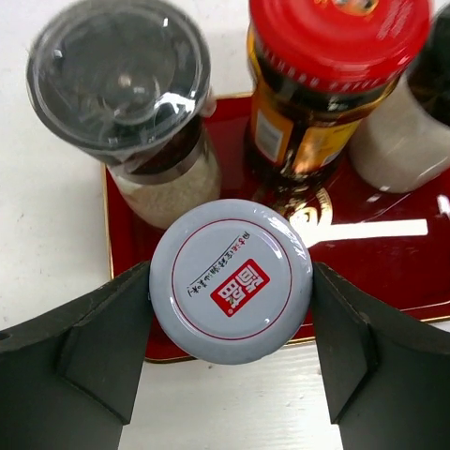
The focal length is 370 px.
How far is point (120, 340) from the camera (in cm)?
10.6
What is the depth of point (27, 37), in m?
0.278
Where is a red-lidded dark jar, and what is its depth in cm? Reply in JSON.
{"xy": [328, 58], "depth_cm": 12.4}
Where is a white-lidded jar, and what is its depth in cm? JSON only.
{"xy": [232, 269], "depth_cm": 13.7}
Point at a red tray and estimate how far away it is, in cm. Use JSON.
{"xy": [417, 252], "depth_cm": 24.8}
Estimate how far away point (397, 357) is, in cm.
6.5
